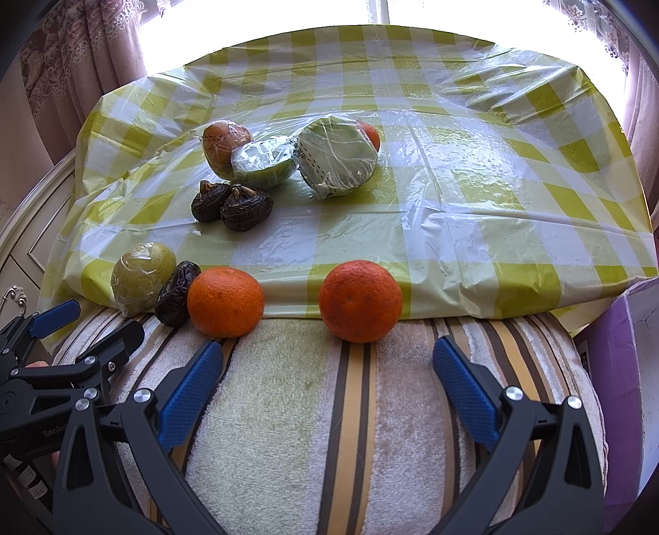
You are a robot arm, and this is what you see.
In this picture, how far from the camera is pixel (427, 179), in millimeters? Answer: 193 mm
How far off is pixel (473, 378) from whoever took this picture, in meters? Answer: 0.074 m
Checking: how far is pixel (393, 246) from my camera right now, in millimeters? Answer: 152 mm
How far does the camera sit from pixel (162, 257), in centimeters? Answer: 15.8 cm
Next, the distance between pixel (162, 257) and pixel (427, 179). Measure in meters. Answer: 0.219 m
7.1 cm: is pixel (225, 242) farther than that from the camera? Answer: yep
